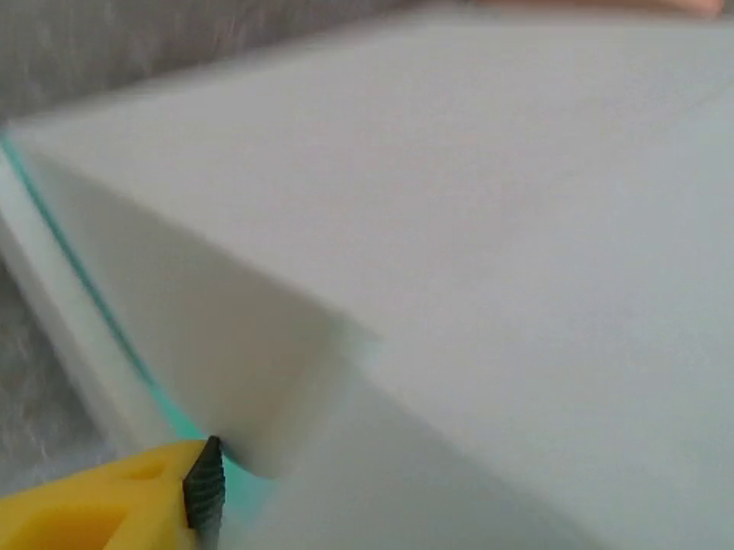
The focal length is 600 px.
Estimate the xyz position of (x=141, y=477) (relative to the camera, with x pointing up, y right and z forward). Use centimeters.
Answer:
(-2.6, -2.9, 7.7)

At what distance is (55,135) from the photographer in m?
0.124

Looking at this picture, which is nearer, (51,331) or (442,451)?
(442,451)

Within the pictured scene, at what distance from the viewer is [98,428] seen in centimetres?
15.5

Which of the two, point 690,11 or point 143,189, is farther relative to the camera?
point 690,11

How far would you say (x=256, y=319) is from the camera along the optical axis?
3.06 inches

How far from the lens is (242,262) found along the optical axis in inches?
2.99

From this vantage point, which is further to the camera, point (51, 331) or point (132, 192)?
point (51, 331)

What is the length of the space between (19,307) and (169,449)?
86 millimetres

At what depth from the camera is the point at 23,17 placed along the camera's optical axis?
0.148 m

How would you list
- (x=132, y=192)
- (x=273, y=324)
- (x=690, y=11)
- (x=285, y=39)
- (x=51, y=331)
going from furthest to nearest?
1. (x=690, y=11)
2. (x=285, y=39)
3. (x=51, y=331)
4. (x=132, y=192)
5. (x=273, y=324)

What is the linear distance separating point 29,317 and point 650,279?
139 mm

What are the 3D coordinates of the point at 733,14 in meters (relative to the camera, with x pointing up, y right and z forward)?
(0.184, 0.258, 0.434)

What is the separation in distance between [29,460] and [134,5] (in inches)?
5.00

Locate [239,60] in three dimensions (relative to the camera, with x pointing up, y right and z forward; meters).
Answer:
(0.069, -0.041, 0.187)

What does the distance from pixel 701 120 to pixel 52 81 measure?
150mm

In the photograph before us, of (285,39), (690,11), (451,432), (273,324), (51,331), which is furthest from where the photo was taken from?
(690,11)

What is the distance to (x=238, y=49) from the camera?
187mm

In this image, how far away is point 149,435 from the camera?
0.110 metres

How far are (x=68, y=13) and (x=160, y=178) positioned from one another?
0.091 m

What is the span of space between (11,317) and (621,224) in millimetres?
138

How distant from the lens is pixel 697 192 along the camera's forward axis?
0.086 m

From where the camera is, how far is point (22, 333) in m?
0.144
